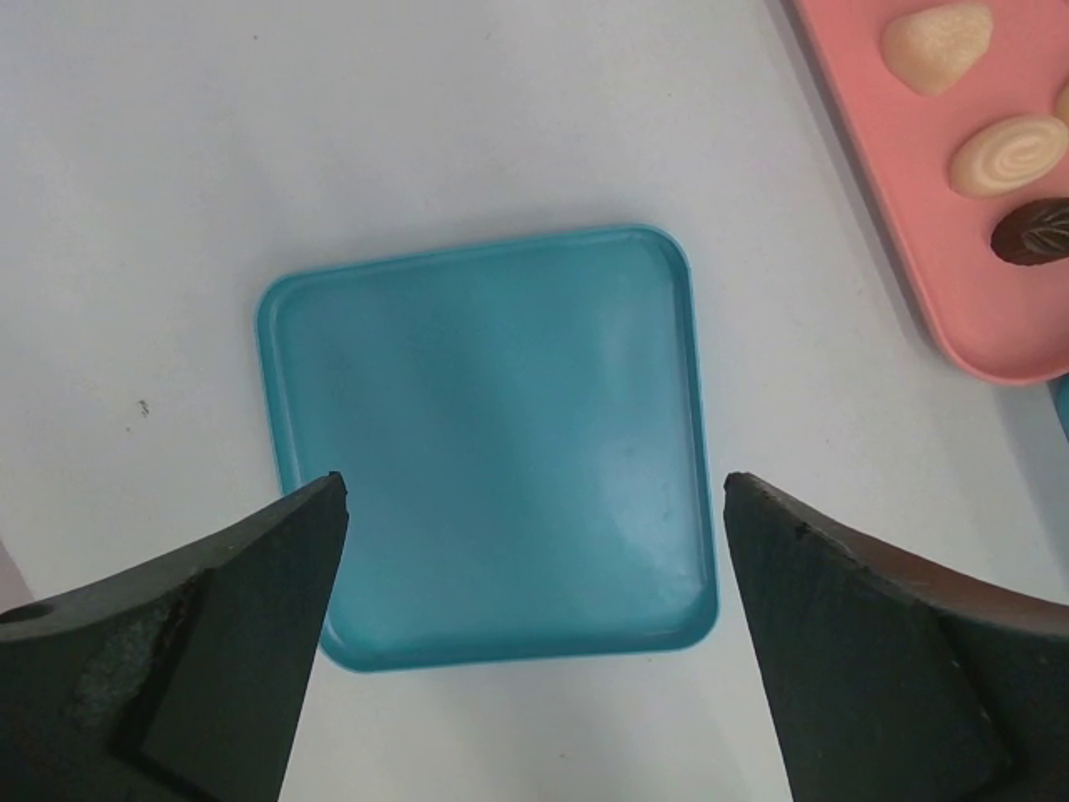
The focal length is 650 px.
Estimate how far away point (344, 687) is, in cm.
32.6
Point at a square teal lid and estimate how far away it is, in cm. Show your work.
Position in the image: (498, 400)
Opposite edges: (281, 478), (700, 431)
Span in pixels = sqrt((700 - 281)^2 + (478 - 431)^2) = 422 px
Physical span ≈ 19.2 cm
Distance = focal length * physical span / span in pixels = 650 * 19.2 / 422 = 29.6 cm
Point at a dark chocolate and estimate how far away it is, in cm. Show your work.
Position in the image: (1029, 234)
Opposite edges: (1029, 203), (1029, 264)
Span in pixels = 264 - 203 = 61 px
Physical span ≈ 2.3 cm
Distance = focal length * physical span / span in pixels = 650 * 2.3 / 61 = 24.5 cm
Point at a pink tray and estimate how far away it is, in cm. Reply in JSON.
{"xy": [996, 316], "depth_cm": 26.3}
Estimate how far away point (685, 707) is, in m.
0.313
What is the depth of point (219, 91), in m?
0.274
